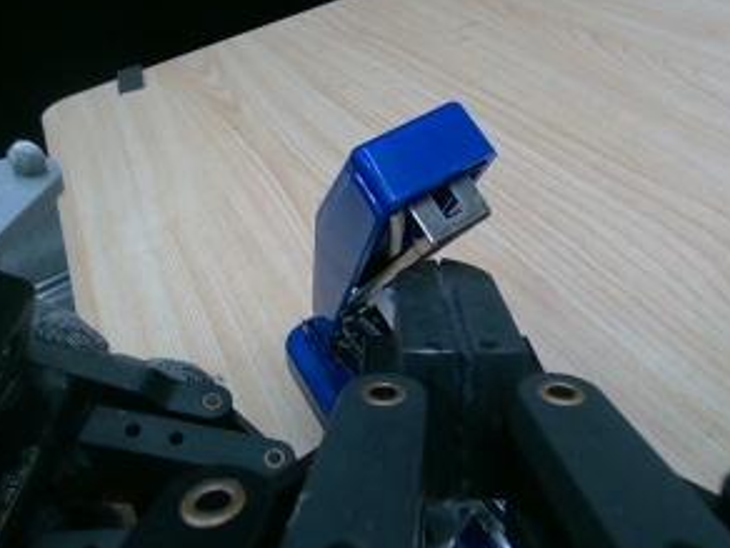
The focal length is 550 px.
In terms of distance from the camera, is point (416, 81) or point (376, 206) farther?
point (416, 81)

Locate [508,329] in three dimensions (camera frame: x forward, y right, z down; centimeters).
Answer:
(8.4, 2.2, 0.9)

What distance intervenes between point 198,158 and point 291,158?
0.063 metres

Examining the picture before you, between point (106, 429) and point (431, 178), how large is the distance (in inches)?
3.84

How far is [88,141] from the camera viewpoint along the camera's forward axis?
0.387m

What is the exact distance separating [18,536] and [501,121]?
28.5 centimetres

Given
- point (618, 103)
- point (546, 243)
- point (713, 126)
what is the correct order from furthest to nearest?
point (618, 103)
point (713, 126)
point (546, 243)

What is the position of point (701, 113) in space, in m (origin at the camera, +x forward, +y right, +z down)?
(0.279, 0.180, -0.086)

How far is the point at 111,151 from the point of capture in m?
0.371

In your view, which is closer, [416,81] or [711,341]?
[711,341]

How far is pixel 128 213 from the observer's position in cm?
31.3

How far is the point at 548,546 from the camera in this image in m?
0.059

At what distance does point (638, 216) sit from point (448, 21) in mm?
265

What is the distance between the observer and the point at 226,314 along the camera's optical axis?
0.790 feet

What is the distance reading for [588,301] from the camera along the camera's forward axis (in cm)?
20.8

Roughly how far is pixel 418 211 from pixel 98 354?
0.099 meters

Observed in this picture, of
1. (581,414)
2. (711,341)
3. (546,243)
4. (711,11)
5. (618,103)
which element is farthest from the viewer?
(711,11)

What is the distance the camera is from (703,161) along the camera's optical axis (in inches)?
9.94

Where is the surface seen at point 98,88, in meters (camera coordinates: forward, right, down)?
(0.454, -0.218, -0.152)

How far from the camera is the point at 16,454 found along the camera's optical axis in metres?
0.114

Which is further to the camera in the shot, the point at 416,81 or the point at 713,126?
the point at 416,81

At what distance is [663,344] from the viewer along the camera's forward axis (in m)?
0.187

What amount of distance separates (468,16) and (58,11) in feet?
2.129
